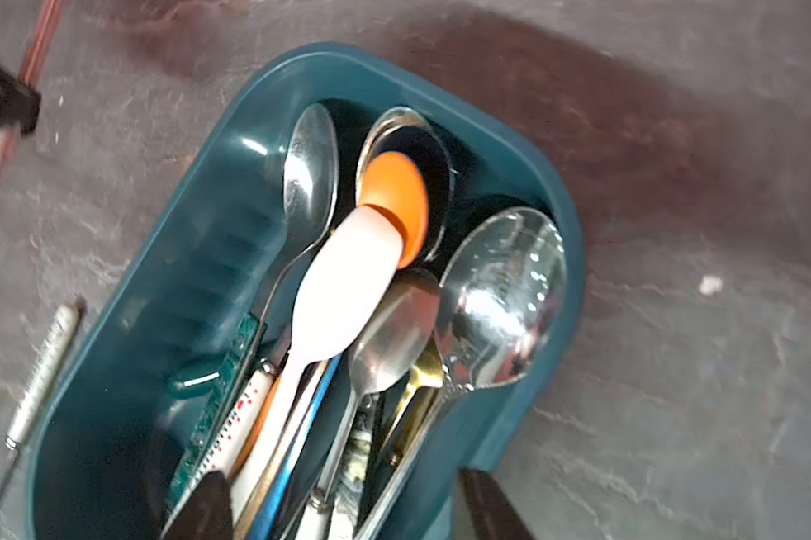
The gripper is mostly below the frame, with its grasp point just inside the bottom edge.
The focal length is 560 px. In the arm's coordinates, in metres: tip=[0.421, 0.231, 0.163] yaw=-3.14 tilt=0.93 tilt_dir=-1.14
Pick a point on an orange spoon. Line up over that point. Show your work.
Orange spoon: pixel (391, 180)
Where the gripper would land: (527, 453)
Error right in the image ≈ -0.032 m
Error up in the image ≈ 0.094 m
Image right, in the arm's axes = (cos(yaw), sin(yaw)) = (cos(-3.14), sin(-3.14)) = (-1.000, -0.002)
Image up, in the arm's axes = (-sin(yaw), cos(yaw)) = (0.002, -1.000)
Move = error right × image right + error up × image up = -0.032 × (-1.000, -0.002) + 0.094 × (0.002, -1.000) = (0.032, -0.094) m
New position = tip + move = (0.421, 0.231) + (0.032, -0.094) = (0.453, 0.137) m
Length of the move = √(0.032² + (-0.094)²) = 0.099 m
Lined up already (within 0.02 m)? 0.099 ≥ 0.02, so no
